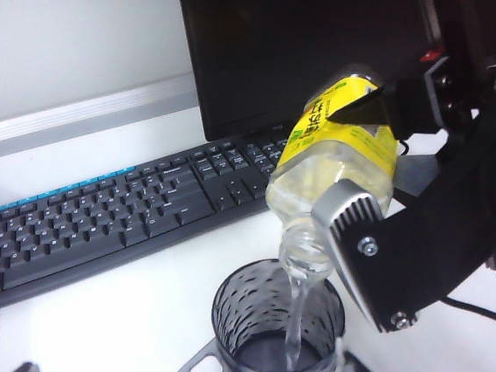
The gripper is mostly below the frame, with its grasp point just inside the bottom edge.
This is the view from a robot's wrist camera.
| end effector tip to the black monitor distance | 32.1 cm |
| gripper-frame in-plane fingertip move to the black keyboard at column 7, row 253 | left by 21.0 cm, down by 15.0 cm |
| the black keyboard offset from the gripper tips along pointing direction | 25.9 cm |
